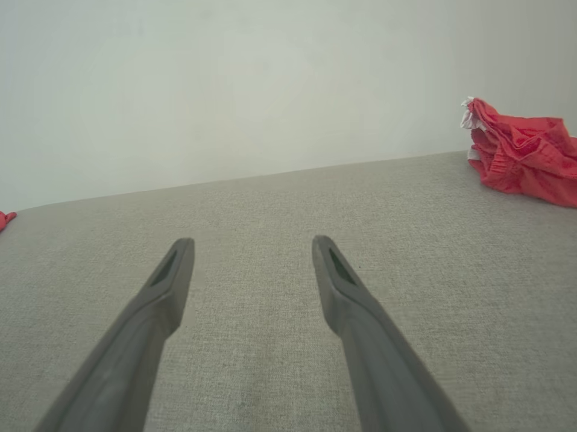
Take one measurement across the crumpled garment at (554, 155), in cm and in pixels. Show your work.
Actual size ≈ 6.5 cm
Edges: (544, 201), (563, 123)
Apparent size = √((563 − 544)² + (201 − 123)²) = 80 px
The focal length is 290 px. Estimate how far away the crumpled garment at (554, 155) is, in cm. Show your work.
Distance from the camera = focal length × actual size ÷ apparent size = 290 × 6.5 ÷ 80 = 23.6 cm
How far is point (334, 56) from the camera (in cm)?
49.8
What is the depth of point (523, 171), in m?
0.257
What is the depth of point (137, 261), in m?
0.299
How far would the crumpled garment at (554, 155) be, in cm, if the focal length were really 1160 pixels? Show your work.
Distance from the camera = focal length × actual size ÷ apparent size = 1160 × 6.5 ÷ 80 = 94.2 cm
